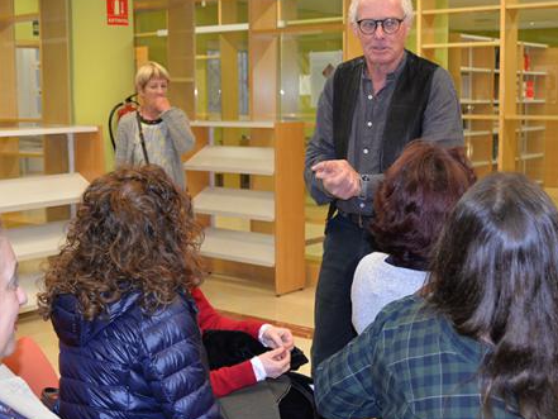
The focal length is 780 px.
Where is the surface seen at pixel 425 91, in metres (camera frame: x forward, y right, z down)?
(2.47, 0.47, -0.38)

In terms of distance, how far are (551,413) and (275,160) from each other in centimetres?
429

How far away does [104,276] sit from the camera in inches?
66.9

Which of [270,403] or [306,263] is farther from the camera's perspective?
[306,263]

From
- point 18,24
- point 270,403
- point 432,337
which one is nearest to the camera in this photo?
point 432,337

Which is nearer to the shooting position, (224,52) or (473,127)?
(224,52)

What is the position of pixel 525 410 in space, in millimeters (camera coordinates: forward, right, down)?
(1154, 368, 300)

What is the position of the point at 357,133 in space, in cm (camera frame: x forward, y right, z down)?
(257, 26, -25)

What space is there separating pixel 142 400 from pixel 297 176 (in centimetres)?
388

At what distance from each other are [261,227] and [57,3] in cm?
236

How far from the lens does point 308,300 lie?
17.8ft

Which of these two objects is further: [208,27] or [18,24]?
[18,24]

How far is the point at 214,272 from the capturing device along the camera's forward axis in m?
6.36

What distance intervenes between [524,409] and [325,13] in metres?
5.14

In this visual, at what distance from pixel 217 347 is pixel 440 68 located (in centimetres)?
113

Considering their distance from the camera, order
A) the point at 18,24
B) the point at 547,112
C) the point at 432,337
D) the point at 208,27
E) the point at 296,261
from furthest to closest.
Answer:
the point at 547,112 > the point at 18,24 > the point at 208,27 > the point at 296,261 > the point at 432,337

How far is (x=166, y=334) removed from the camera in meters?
1.68

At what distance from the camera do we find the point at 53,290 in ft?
5.74

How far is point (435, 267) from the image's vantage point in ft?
4.28

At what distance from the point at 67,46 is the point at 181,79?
45.2 inches

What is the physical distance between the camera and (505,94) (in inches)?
312

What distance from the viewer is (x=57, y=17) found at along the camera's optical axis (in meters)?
5.79

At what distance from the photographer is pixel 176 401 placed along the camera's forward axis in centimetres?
167
